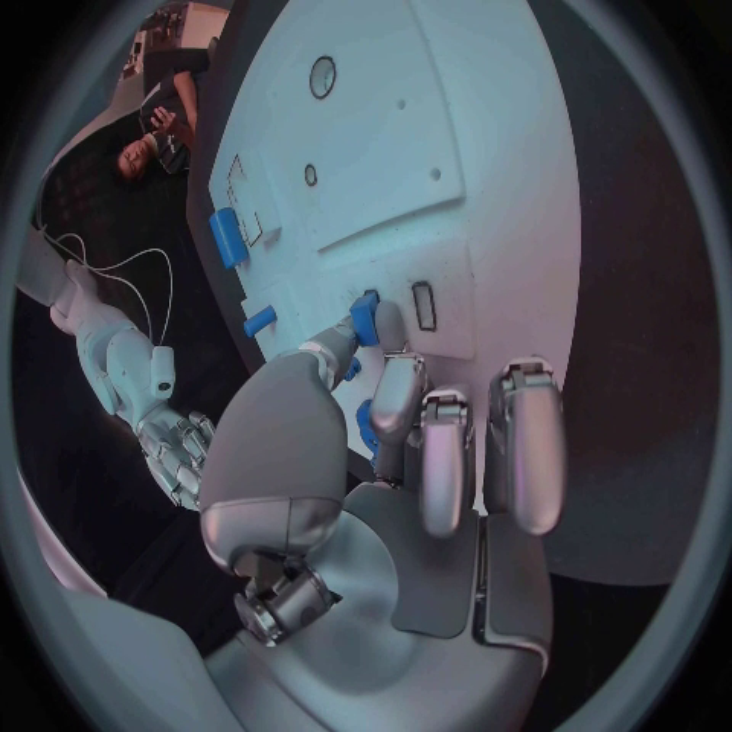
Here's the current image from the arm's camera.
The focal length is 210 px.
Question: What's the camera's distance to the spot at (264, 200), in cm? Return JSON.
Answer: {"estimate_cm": 14.7}

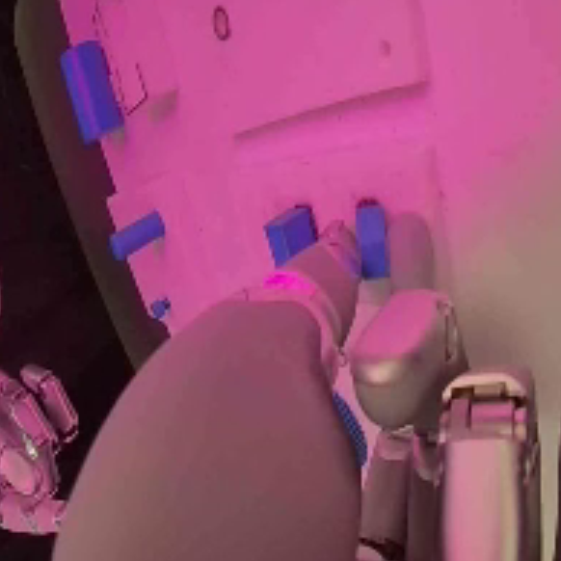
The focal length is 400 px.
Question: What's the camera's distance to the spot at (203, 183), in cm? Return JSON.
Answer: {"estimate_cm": 24.3}

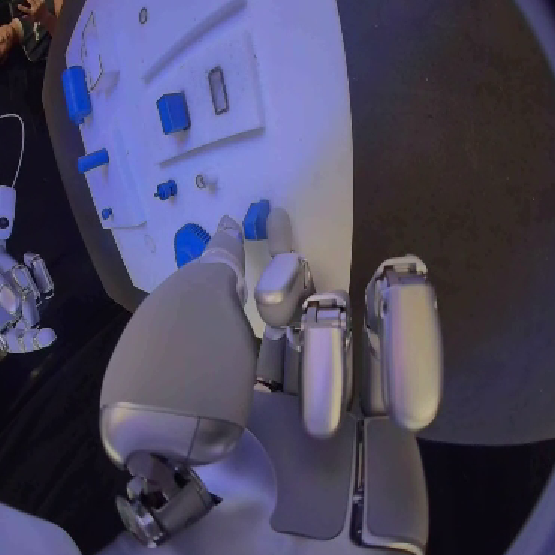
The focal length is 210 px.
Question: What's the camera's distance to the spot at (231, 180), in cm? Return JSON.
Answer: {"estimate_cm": 14.5}

